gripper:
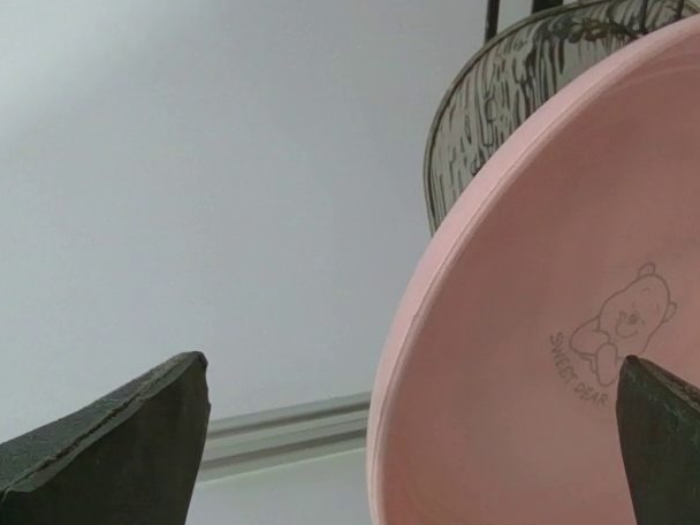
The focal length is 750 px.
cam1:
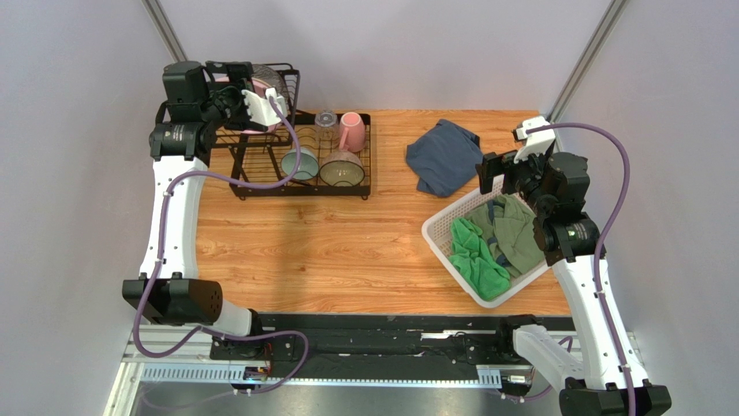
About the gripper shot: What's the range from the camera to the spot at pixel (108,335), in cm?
Approx. 49.8 cm
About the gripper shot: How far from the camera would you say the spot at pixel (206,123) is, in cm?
Approx. 45.2 cm
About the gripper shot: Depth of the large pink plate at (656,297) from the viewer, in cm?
Approx. 23.3 cm
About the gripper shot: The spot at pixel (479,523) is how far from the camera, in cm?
Approx. 23.1 cm
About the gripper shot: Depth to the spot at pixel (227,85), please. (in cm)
Approx. 44.6 cm
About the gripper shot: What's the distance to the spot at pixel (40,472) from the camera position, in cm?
Approx. 9.0 cm
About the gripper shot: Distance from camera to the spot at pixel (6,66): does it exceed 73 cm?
Nope
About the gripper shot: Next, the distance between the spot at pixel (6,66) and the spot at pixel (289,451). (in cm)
Approx. 31.4 cm
